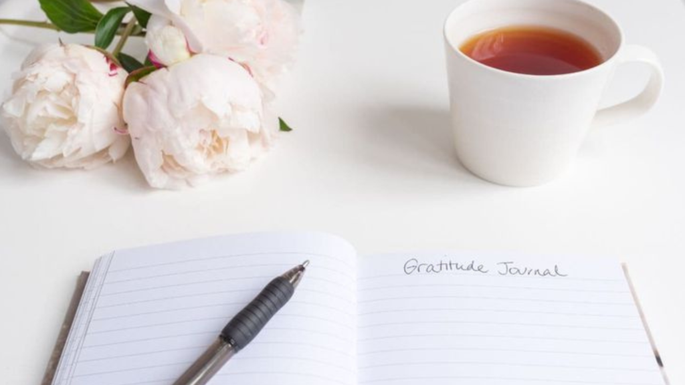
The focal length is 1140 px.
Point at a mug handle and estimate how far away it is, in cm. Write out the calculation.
Position in the image: (641, 97)
Edges: (615, 123), (653, 52)
Size in pixels = √((653 − 615)² + (123 − 52)²) = 81 px
Real size ≈ 4.1 cm
Depth = focal length × real size / size in pixels = 1140 × 4.1 / 81 = 57.7 cm
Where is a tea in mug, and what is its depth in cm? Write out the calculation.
Position in the image: (532, 51)
Edges: (461, 45), (601, 57)
Size in pixels = √((601 − 461)² + (57 − 45)²) = 141 px
Real size ≈ 7.2 cm
Depth = focal length × real size / size in pixels = 1140 × 7.2 / 141 = 58.2 cm
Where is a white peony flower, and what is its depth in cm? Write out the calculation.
Position in the image: (196, 121)
Edges: (133, 138), (261, 103)
Size in pixels = √((261 − 133)² + (138 − 103)²) = 133 px
Real size ≈ 6.6 cm
Depth = focal length × real size / size in pixels = 1140 × 6.6 / 133 = 56.6 cm
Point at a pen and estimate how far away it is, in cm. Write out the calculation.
Position in the image: (245, 326)
Edges: (187, 383), (308, 260)
Size in pixels = √((308 − 187)² + (383 − 260)²) = 173 px
Real size ≈ 7.4 cm
Depth = focal length × real size / size in pixels = 1140 × 7.4 / 173 = 48.8 cm
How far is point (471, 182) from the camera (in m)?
0.593
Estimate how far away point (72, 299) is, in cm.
53.5
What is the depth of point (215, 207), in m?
0.584
